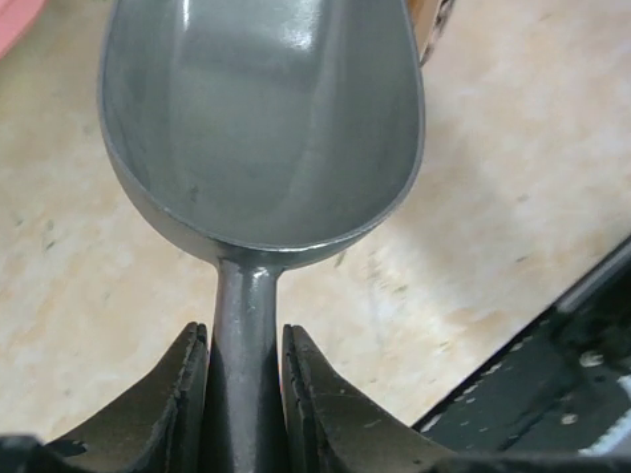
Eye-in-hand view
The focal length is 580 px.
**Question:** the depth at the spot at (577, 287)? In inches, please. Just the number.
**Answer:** 20.0

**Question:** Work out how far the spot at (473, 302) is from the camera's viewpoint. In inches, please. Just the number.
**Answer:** 18.8

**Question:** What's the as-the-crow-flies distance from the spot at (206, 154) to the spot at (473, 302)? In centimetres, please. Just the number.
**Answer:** 36.4

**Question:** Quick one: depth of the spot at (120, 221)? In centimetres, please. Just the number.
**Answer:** 39.7

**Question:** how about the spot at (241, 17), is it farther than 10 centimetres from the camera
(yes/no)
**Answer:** Yes.

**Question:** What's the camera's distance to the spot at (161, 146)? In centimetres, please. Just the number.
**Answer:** 15.1

